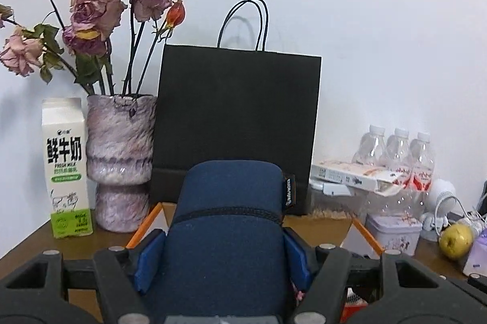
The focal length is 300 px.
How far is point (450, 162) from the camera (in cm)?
56.0
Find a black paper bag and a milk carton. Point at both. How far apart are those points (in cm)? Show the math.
Black paper bag: at (225, 103), depth ≈ 45.7 cm
Milk carton: at (62, 116), depth ≈ 42.9 cm
Gap across the image ≈ 26.1 cm
Depth gap = 45.7 − 42.9 = 2.8 cm
Distance = √(gap across the image² + depth gap²) = √(26.1² + 2.8²) = 26.2 cm
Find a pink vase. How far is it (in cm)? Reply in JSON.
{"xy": [120, 123], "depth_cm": 45.2}
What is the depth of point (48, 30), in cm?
41.0
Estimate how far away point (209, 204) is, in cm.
13.7
